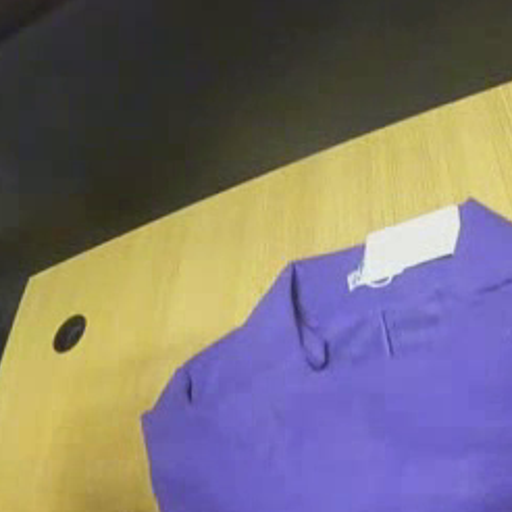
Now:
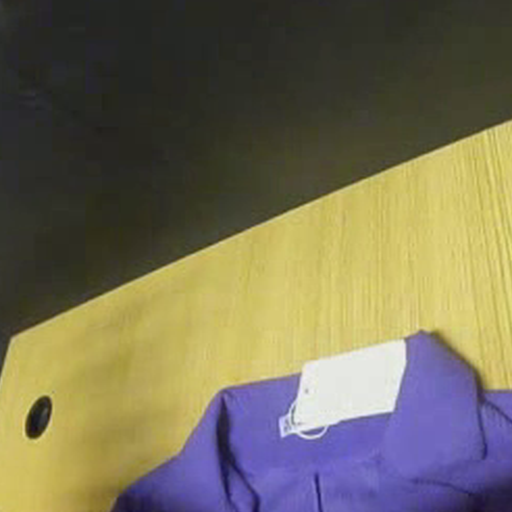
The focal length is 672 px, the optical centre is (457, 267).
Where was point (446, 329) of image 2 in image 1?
[487, 203]
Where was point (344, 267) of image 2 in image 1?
[394, 178]
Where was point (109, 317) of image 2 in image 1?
[150, 243]
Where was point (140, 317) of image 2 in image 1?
[186, 239]
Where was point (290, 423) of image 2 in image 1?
[359, 277]
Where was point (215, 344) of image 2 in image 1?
[269, 251]
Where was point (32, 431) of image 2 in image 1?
[60, 347]
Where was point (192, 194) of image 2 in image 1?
[268, 120]
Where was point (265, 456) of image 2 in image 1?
[335, 307]
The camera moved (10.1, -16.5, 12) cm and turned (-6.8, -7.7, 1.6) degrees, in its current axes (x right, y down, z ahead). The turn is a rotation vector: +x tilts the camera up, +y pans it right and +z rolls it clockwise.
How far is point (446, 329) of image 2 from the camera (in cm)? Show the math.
Match in image 1: (487, 203)
Lens distortion: too large to triangulate
Estimated depth: about 40.6 cm
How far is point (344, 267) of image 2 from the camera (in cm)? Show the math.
Match in image 1: (394, 178)
Lens distortion: too large to triangulate
Estimated depth: about 48.2 cm
